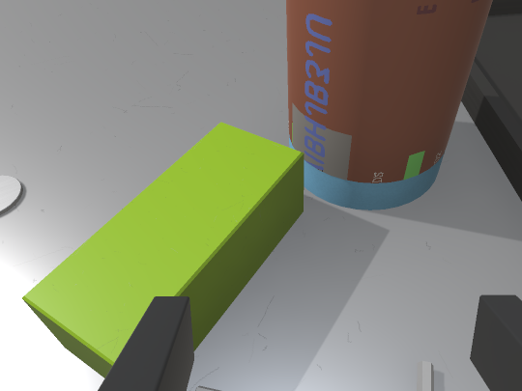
1. Need depth of point x=140, y=240 from the camera. Give it in millimetres. A rough figure will do. Leave out the unit.
131
2. What's the camera's distance to point x=460, y=120, in millimetres? A rough figure will do. Leave out the unit.
210
3. Is it the case that the block seen at x=176, y=245 is closer to the camera than point x=296, y=80? Answer yes or no.
yes
4. Give me the range from the camera to point x=319, y=4. Give it in millimetres. A rough figure will do. Leave out the unit.
127
5. Give the depth of point x=221, y=372 relative to the camera. Give it in millimetres. A rough figure will do. Leave out the unit.
134
6. What is the depth value of point x=448, y=40, in millimetres? A rough figure will do. Leave out the unit.
127
7. what's the real distance point x=296, y=80 to the block seen at x=176, y=245
Give it in millimetres. A rough figure will do. Leave out the unit.
71
